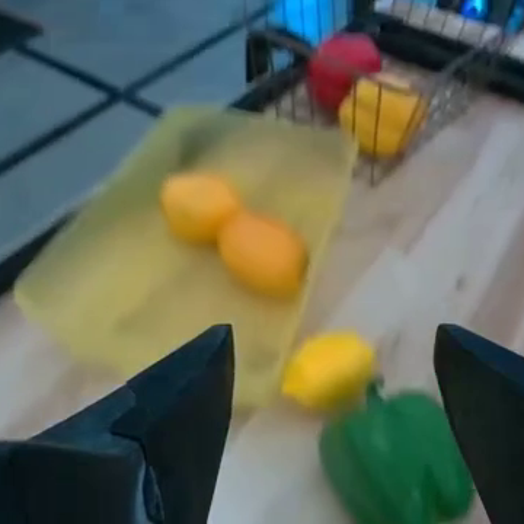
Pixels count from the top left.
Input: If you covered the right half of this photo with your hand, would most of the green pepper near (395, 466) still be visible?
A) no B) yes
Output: A) no
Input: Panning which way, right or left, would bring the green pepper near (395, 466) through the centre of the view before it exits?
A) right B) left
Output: A) right
